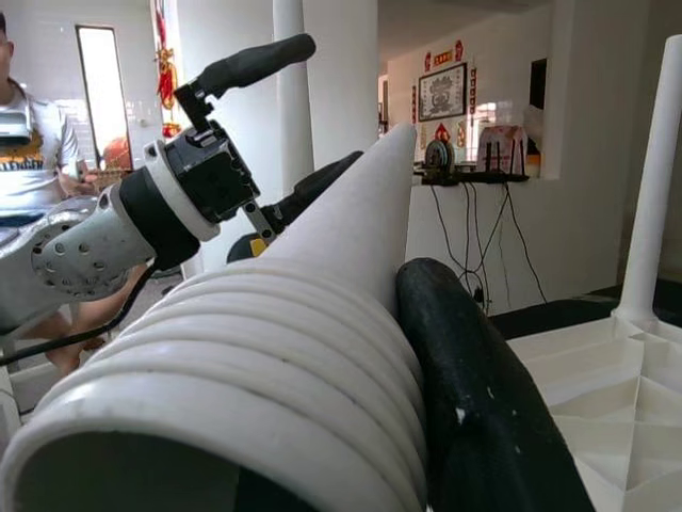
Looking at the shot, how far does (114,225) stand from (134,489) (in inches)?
7.42

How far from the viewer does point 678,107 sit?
402 mm

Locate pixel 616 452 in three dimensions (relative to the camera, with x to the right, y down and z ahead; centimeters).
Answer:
(20.2, 14.5, 31.4)

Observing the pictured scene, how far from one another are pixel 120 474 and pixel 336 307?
0.042 meters

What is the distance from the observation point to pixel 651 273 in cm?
50.1

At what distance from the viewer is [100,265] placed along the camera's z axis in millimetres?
236

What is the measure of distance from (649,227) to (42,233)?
536mm

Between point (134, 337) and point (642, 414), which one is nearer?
point (134, 337)

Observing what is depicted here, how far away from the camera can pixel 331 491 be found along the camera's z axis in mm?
45

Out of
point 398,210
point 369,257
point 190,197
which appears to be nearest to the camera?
point 369,257

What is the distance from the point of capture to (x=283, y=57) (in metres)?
0.205

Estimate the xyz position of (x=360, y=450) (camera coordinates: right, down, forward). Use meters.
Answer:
(0.002, 0.023, 0.050)

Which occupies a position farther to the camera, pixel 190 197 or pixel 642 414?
pixel 642 414

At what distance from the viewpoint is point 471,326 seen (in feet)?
0.217

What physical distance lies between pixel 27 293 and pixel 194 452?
0.216 metres

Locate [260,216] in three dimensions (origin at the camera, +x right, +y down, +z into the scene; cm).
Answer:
(-5.0, -2.4, 26.9)

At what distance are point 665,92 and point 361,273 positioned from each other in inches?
18.77

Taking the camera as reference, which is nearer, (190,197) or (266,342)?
(266,342)

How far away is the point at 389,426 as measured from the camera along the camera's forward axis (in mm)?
55

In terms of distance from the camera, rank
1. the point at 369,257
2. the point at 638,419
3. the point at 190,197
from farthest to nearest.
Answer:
the point at 638,419, the point at 190,197, the point at 369,257

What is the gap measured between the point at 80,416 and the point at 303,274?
32 millimetres

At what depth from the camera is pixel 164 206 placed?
223 millimetres

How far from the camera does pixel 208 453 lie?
0.074 meters
